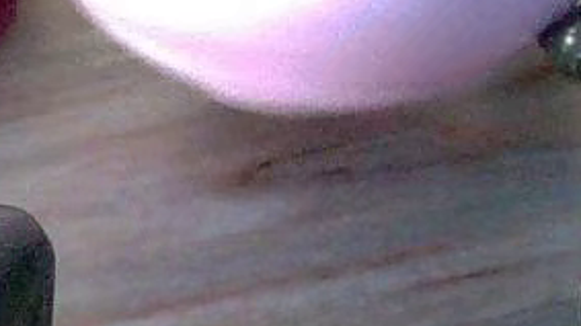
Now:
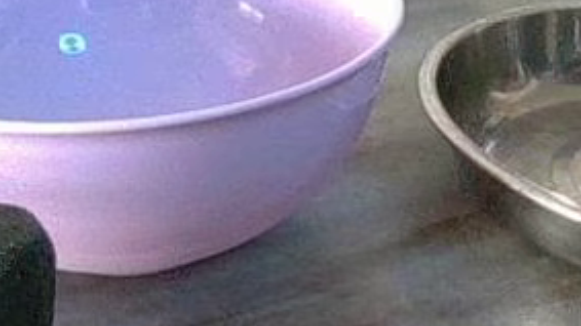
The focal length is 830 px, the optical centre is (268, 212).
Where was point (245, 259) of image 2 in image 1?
hidden
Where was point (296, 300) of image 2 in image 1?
[400, 133]
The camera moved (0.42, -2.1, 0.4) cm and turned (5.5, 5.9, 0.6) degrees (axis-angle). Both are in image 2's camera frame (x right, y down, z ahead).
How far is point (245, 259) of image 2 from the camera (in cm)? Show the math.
Same point in image 1: hidden, so can't triangulate
Depth ≈ 21.1 cm
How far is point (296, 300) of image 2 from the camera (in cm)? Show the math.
Same point in image 1: (400, 133)
Lens distortion: small
Without the rotation = (400, 133) rotated by (-5.5, -5.9, -0.6) degrees = (313, 212)
Parallax in y = 212 - 300 = -88 px
Pixels from centre = 212 - 212 = 0 px
Depth = (focal length * move down - pixels from centre * move ahead) / parallax = (830 * (-2.1) - 0 * 0.4) / (-88) = (-1743 - 0) / (-88) = -1743 / (-88) = 19.8 cm
